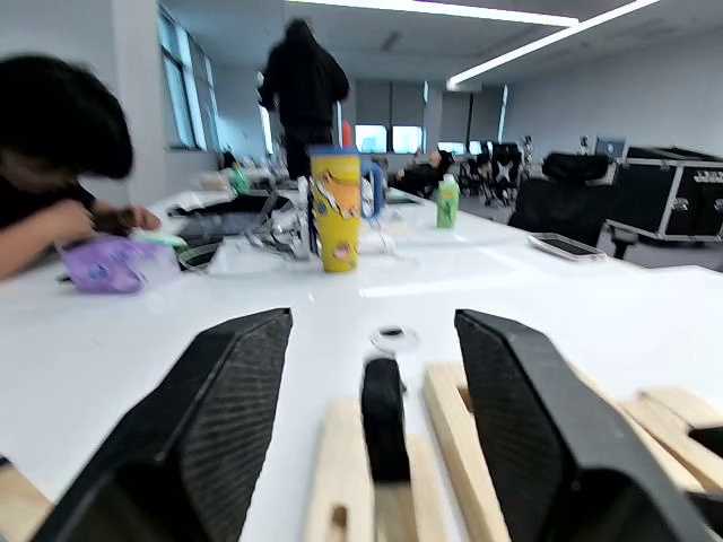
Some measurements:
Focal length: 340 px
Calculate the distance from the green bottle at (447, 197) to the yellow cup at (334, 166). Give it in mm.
The distance is about 492 mm.
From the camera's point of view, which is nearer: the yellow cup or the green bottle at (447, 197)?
I'd say the yellow cup.
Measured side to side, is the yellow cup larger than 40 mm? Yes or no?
yes
